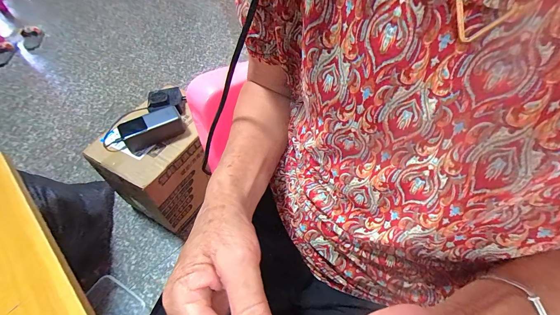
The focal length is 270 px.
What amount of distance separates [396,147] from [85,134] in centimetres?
122.8

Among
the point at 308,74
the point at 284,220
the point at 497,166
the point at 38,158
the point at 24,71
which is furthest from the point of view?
the point at 24,71

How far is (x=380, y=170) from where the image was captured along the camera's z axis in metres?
0.216

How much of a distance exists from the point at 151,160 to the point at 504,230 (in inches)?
24.45

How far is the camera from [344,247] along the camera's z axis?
0.262m

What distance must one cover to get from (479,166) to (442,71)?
2.38 inches

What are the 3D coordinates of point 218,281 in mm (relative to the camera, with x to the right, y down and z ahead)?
(-39, 79, 175)

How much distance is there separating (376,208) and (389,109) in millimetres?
92

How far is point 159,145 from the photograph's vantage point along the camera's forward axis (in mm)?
637

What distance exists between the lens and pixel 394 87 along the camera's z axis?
0.564 ft

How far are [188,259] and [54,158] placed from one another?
1143 mm

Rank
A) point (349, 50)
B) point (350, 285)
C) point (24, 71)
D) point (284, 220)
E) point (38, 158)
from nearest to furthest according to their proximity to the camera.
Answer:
point (349, 50) → point (350, 285) → point (284, 220) → point (38, 158) → point (24, 71)

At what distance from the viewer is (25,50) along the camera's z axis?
5.197ft

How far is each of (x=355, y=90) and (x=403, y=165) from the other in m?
0.066

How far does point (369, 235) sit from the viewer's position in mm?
240

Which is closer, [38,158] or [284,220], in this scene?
[284,220]

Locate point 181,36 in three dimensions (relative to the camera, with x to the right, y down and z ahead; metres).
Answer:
(-0.529, -0.649, 1.467)

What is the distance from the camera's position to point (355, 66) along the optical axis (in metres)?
0.180

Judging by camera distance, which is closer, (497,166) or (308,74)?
(497,166)

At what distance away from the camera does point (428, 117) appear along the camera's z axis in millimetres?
172

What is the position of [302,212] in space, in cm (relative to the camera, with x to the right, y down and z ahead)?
(2.4, 6.0, 29.4)

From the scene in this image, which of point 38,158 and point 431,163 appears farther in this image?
point 38,158

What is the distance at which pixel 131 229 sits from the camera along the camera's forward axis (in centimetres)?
80.2
